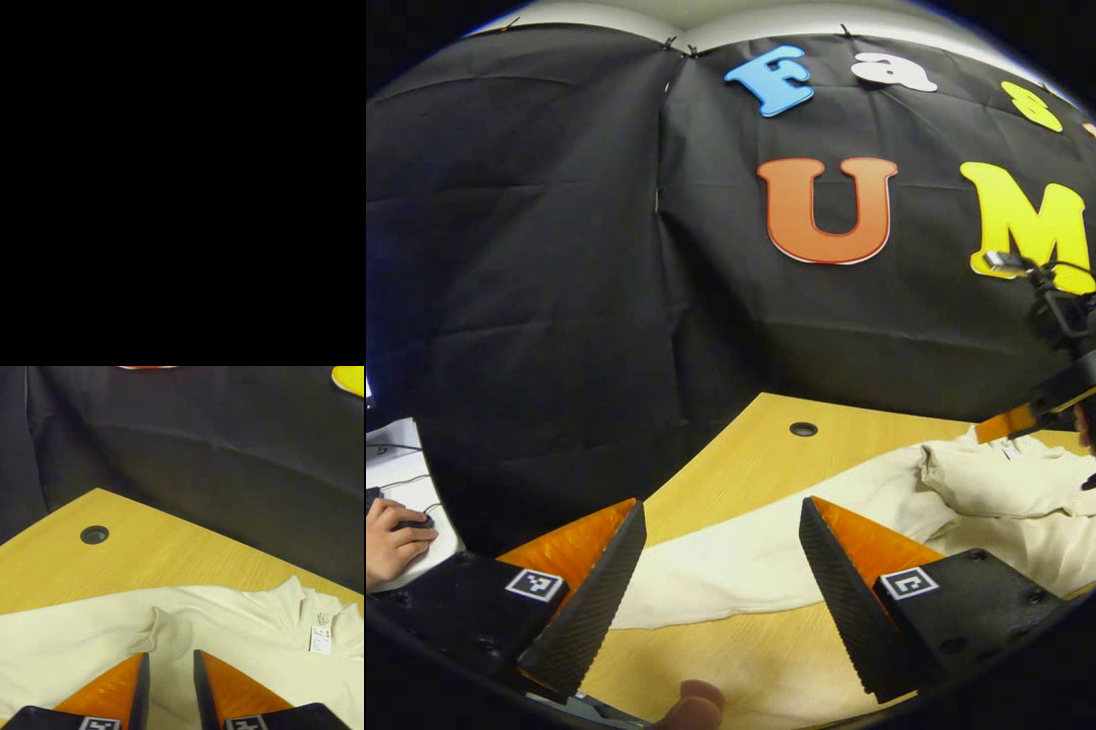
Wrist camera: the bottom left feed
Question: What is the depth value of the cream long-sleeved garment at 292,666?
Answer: 24.4 cm

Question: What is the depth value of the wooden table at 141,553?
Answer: 39.1 cm

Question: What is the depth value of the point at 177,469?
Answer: 42.9 cm

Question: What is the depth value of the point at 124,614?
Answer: 29.2 cm

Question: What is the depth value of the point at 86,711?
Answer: 7.1 cm

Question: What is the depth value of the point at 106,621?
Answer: 28.0 cm

